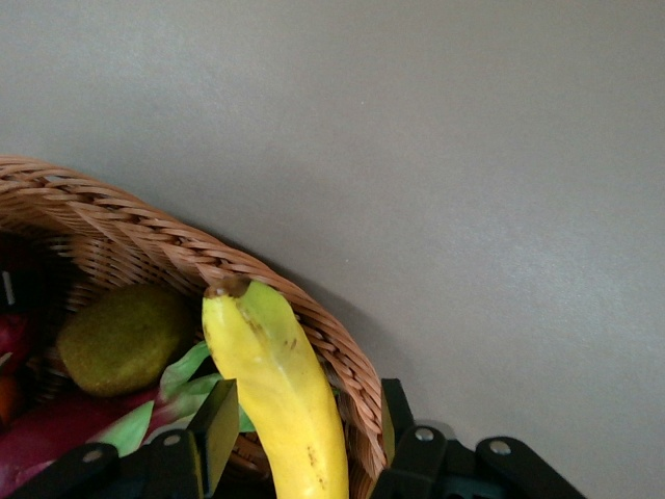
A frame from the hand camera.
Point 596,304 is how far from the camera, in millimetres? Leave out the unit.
241
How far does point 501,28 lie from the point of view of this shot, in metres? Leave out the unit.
0.235
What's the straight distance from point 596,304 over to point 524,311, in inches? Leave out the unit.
1.7
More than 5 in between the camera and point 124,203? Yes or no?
yes
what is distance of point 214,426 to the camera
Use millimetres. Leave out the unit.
127
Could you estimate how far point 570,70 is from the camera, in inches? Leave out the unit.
9.2
